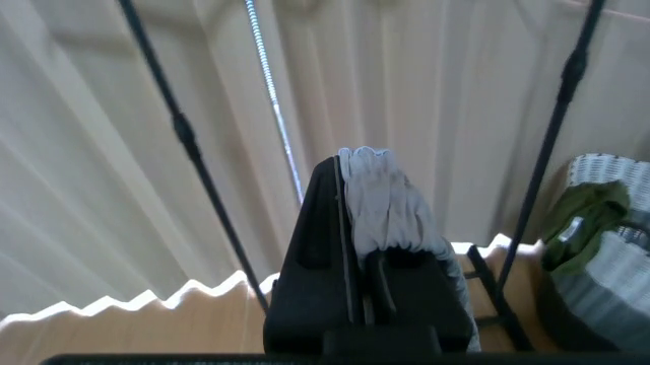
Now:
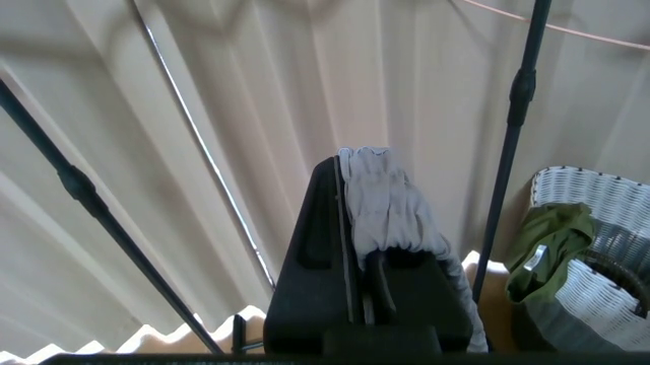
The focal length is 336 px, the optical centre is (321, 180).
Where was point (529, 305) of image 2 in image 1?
[558, 277]
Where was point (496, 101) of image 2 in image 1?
[541, 86]
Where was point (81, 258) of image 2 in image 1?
[151, 211]
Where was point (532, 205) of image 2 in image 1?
[569, 185]
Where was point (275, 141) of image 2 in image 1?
[337, 112]
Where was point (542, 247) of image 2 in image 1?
[578, 219]
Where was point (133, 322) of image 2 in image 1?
[182, 276]
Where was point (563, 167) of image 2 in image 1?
[599, 155]
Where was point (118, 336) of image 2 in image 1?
[169, 286]
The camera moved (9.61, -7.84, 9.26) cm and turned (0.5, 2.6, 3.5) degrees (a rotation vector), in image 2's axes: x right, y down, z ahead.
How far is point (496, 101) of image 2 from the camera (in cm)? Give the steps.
Match in image 1: (541, 86)
Lens distortion: small
Corrected for the turn = (541, 86) rotated by (-0.5, -2.6, -3.5) degrees = (514, 79)
Parallax in y = 79 - 101 = -22 px
Pixels from centre = 79 - 180 = -101 px
Depth = (focal length · move down - pixels from centre · move ahead) / parallax = (336 · (-7.84) - (-101) · 9.26) / (-22) = (-2634.24 - (-935.26)) / (-22) = -1698.98 / (-22) = 77.2 cm
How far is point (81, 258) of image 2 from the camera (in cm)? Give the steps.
Match in image 1: (151, 211)
Lens distortion: small
Corrected for the turn = (151, 211) rotated by (-0.5, -2.6, -3.5) degrees = (134, 226)
Parallax in x = 134 - 81 = 53 px
Pixels from centre = 134 - 321 = -187 px
Depth = (focal length · move right - pixels from centre · move ahead) / parallax = (336 · 9.61 - (-187) · 9.26) / 53 = (3228.96 - (-1731.62)) / 53 = 4960.58 / 53 = 93.6 cm
